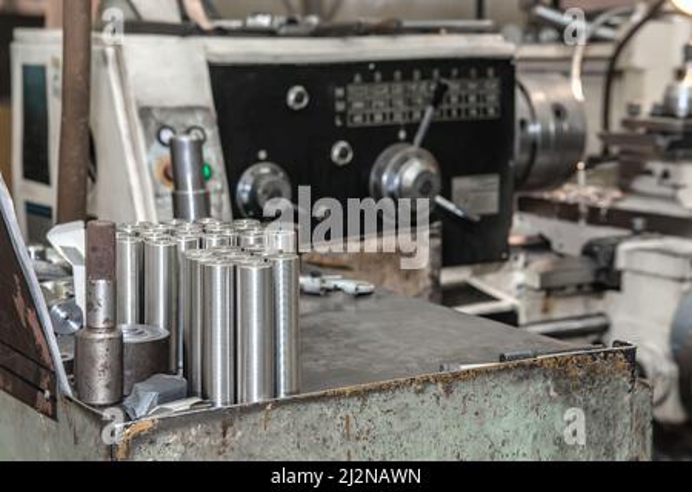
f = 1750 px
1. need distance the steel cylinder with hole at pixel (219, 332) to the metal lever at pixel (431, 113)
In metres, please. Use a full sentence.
A string stretched from the steel cylinder with hole at pixel (219, 332) to the metal lever at pixel (431, 113) would measure 1.31 meters.
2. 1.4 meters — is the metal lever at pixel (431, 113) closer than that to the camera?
no
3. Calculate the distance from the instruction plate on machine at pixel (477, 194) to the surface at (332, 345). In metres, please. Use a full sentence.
The straight-line distance between the instruction plate on machine at pixel (477, 194) and the surface at (332, 345) is 1.15 meters.
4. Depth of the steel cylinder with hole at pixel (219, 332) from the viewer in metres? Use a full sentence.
By my estimate, the steel cylinder with hole at pixel (219, 332) is 1.82 meters from the camera.
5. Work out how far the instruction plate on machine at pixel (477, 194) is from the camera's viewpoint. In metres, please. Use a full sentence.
The z-distance from the camera to the instruction plate on machine at pixel (477, 194) is 3.18 meters.
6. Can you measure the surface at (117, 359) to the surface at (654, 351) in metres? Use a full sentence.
The surface at (117, 359) and the surface at (654, 351) are 1.70 meters apart.
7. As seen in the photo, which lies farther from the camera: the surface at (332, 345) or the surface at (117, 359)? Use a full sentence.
In this photo, of the surface at (332, 345) and the surface at (117, 359), the more distant one is the surface at (332, 345).
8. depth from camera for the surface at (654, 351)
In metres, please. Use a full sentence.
Seen from the camera, the surface at (654, 351) lies at a depth of 3.30 meters.
